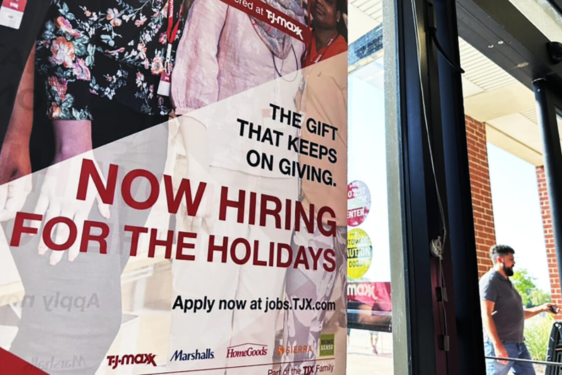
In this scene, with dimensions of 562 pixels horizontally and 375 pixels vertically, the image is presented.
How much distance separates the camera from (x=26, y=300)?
582 millimetres

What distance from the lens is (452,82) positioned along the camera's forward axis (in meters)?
1.42

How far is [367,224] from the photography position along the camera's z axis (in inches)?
47.1

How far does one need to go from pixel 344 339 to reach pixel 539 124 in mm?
1884

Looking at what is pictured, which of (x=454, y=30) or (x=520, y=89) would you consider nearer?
(x=454, y=30)

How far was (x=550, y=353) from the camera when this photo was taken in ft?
7.04

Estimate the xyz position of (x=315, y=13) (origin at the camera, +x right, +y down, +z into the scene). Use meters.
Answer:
(0.09, -0.45, 1.05)

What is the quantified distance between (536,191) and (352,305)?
2.39 m

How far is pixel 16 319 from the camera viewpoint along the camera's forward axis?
573 mm

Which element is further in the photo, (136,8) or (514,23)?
(514,23)

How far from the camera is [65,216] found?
634mm

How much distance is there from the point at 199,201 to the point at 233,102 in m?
0.23

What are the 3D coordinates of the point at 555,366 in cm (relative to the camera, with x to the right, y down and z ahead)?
(130, 85, 193)

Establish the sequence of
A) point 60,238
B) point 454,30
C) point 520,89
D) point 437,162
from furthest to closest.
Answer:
point 520,89 > point 454,30 > point 437,162 > point 60,238

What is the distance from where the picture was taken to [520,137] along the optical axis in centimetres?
295

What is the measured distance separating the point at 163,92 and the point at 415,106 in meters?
0.79

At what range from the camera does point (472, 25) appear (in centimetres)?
174

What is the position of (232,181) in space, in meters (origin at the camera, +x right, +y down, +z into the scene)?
(-0.10, -0.01, 0.82)

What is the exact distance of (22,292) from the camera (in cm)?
58

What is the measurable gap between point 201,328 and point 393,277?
63cm

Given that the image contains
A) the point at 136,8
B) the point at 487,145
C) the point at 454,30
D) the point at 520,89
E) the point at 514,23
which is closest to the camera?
the point at 136,8

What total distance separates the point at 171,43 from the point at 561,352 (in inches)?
95.4
